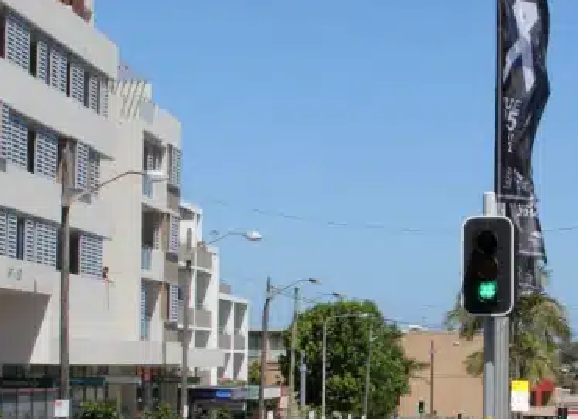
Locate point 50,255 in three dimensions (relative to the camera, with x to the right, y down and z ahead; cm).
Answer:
(-738, 142, 5222)

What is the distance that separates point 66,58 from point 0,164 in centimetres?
782

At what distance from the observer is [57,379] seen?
5814 centimetres

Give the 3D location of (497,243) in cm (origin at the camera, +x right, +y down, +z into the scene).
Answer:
(214, 35, 1742)

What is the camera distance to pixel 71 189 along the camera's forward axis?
5344cm

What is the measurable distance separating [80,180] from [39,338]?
815 centimetres

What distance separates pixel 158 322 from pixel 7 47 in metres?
27.9

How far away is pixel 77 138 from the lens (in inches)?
2136

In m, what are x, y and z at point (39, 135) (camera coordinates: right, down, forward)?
(-7.50, -2.23, 50.86)

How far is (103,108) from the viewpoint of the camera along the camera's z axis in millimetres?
58413

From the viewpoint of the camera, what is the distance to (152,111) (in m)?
72.7

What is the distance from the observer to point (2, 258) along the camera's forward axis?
4605 cm

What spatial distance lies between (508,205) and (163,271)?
2026 inches

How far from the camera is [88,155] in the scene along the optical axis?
56025 mm

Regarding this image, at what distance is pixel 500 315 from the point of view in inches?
680

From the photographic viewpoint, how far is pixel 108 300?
2319 inches

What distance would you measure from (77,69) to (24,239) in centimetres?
758

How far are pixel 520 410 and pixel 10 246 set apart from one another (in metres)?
16.3
